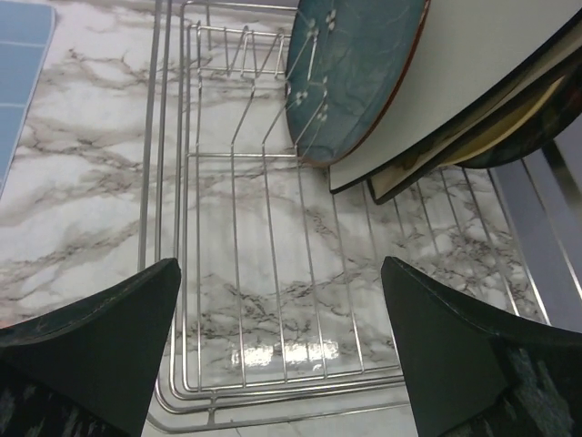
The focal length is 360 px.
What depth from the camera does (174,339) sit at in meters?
0.27

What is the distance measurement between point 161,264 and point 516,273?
1.155 feet

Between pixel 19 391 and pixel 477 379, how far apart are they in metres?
0.09

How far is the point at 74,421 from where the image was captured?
80mm

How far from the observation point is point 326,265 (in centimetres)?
32.3

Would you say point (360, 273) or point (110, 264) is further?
point (360, 273)

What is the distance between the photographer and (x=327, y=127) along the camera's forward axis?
295mm

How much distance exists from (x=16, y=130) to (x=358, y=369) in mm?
372

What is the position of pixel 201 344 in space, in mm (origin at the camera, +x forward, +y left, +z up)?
(277, 72, -97)

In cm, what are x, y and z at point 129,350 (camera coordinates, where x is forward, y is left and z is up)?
(10.6, 4.9, -3.9)

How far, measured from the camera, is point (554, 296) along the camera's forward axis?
0.34 meters

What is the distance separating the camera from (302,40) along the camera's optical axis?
358 mm

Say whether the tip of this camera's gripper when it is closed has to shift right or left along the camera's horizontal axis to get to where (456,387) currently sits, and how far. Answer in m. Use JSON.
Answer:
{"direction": "right", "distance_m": 0.044}

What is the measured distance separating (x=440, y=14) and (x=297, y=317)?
25.5 centimetres

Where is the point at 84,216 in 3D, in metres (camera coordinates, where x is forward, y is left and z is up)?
(0.304, 0.180, 0.004)

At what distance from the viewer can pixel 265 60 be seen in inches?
16.31

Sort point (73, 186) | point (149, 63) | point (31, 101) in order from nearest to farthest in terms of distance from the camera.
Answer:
point (73, 186) < point (31, 101) < point (149, 63)

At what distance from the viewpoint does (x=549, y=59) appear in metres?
0.19

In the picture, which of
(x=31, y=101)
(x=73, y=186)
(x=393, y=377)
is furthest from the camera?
(x=31, y=101)

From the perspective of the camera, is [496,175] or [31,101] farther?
[496,175]

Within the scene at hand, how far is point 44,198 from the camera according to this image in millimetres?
305

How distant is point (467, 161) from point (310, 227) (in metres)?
0.15

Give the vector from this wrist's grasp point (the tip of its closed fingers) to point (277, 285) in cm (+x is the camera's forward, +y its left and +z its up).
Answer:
(14.9, 0.7, -3.4)

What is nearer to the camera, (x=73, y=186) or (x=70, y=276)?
(x=70, y=276)

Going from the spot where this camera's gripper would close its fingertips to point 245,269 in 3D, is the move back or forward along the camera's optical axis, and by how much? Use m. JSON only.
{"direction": "forward", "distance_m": 0.160}

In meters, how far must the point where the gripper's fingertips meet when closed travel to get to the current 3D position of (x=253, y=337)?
0.16

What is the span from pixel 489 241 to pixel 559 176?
86 millimetres
